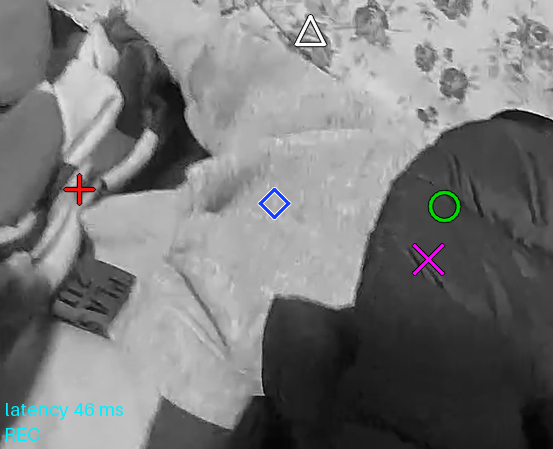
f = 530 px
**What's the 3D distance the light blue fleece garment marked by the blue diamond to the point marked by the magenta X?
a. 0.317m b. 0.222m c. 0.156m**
c

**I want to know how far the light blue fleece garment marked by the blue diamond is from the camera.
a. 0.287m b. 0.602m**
a

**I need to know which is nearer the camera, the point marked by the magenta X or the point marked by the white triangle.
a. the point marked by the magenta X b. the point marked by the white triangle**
a

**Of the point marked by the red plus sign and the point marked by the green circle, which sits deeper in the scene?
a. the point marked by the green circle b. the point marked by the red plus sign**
b

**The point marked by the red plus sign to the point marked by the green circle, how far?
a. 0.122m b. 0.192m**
b

